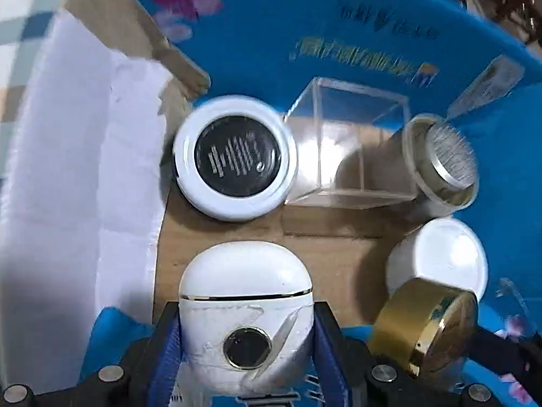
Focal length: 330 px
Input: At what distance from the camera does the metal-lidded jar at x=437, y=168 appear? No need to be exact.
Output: Somewhere near 18 centimeters.
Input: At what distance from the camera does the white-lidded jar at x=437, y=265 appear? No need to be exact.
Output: Somewhere near 19 centimeters.
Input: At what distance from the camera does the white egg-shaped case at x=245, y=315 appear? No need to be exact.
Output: Somewhere near 10 centimeters.
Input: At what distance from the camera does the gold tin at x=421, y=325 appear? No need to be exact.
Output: Somewhere near 12 centimeters.
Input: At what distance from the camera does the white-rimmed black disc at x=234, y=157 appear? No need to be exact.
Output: Somewhere near 19 centimeters.
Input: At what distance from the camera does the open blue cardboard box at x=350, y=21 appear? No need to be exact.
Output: Somewhere near 16 centimeters.
